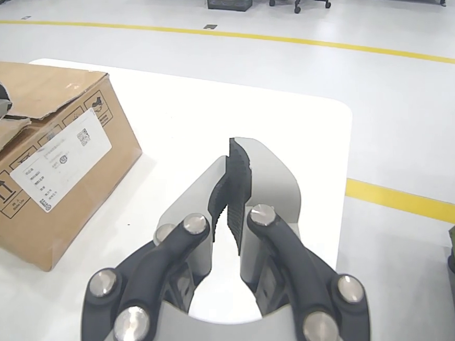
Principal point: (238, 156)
### Suppose the camera sits at the origin with axes x right, y down, z forward. Where, in cm, is the white label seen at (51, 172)?
(-22.8, 1.7, 31.1)

